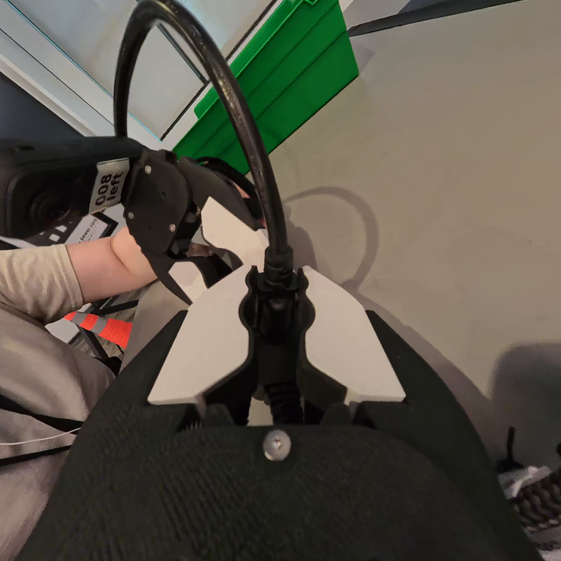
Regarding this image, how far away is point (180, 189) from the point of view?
6.34 inches

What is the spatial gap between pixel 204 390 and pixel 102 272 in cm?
42.3

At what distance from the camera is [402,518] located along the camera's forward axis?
0.134 ft

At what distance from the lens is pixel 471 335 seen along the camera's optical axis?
0.110 metres

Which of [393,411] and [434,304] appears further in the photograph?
[434,304]

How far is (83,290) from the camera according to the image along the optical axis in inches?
15.00

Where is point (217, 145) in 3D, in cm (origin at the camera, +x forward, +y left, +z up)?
(36.0, 9.6, 20.7)

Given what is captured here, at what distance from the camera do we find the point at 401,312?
0.444 feet

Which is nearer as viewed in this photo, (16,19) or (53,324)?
(16,19)

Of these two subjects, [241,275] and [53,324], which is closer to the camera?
[241,275]

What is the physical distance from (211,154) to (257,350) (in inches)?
13.71

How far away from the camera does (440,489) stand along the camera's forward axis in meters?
0.044

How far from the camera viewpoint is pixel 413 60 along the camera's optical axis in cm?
25.4

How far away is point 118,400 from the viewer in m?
0.063

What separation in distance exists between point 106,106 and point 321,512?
3122 mm

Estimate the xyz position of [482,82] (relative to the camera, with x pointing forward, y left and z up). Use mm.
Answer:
(178, -153, 150)

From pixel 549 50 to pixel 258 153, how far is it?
22.4 cm

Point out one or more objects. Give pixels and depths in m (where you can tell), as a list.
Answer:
- shoe (532,492): 0.080 m
- green box (273,90): 0.317 m
- plug (275,306): 0.122 m
- cord (237,105)
